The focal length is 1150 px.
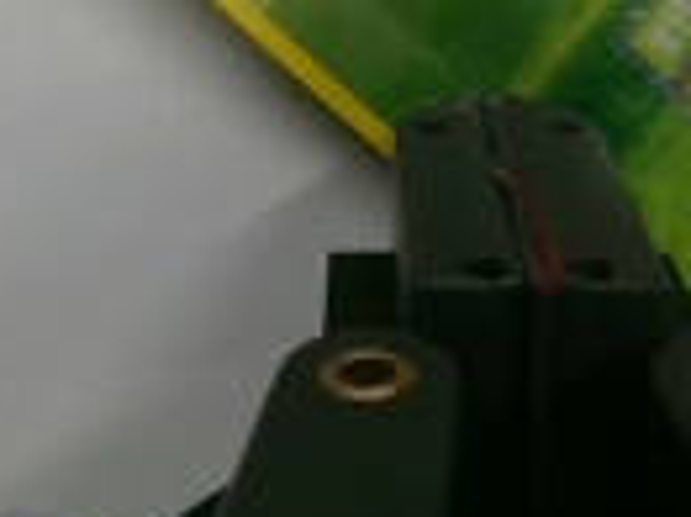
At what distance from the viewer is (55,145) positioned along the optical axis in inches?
4.60

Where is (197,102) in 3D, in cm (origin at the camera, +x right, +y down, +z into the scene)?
(-1.5, -1.6, 11.9)

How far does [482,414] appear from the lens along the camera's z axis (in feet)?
0.251

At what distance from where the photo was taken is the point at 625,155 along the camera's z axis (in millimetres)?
98

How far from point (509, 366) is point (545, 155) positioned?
20mm

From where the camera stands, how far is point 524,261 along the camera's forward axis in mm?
76

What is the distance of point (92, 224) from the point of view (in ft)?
0.374

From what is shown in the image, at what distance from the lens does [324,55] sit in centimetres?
11.5

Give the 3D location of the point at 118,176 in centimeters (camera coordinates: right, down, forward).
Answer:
(-2.3, -0.8, 11.6)

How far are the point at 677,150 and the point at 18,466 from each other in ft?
0.212

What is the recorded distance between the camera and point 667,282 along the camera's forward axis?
0.074 metres

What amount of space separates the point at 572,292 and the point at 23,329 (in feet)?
0.190

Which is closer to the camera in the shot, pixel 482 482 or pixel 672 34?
pixel 482 482

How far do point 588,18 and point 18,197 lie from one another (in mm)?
58

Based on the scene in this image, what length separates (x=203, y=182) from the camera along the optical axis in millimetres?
116

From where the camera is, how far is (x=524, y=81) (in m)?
0.100

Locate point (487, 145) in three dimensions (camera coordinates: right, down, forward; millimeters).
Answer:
(11, -9, 89)

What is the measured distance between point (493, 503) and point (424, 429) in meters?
0.015
